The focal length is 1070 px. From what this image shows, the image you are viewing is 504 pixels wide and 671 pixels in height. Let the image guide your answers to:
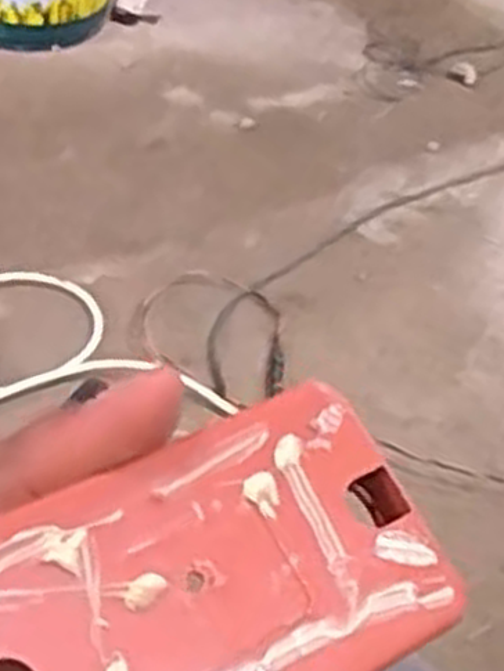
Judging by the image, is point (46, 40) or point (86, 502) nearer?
point (86, 502)

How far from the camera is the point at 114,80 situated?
4.844 feet

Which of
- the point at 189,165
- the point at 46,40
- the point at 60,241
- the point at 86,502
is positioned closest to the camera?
the point at 86,502

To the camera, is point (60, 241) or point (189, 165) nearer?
point (60, 241)

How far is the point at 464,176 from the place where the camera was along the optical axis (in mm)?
1457

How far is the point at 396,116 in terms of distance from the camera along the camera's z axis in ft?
5.065

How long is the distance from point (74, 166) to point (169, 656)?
1.160 metres

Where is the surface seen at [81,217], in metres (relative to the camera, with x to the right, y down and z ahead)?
(-0.196, -0.135, 1.220)

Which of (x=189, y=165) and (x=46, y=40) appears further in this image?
(x=46, y=40)

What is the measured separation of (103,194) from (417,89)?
0.568m

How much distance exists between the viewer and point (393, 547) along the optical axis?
0.209m

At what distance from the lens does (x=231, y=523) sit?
200mm

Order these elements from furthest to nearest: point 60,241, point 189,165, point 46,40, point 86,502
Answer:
point 46,40 > point 189,165 > point 60,241 > point 86,502

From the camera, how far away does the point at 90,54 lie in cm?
150.7

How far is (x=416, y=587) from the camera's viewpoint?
207mm

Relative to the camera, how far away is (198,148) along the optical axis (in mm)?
1383

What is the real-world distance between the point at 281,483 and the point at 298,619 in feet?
0.087

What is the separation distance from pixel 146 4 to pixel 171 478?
1560 millimetres

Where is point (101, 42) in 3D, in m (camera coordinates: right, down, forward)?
(-0.218, -0.424, 1.543)

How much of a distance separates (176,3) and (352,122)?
1.230 ft

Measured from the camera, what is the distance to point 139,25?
157.2 centimetres

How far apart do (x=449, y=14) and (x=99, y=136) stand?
0.723 m

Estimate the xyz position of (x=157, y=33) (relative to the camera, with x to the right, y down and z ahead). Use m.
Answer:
(-0.141, -0.445, 1.584)
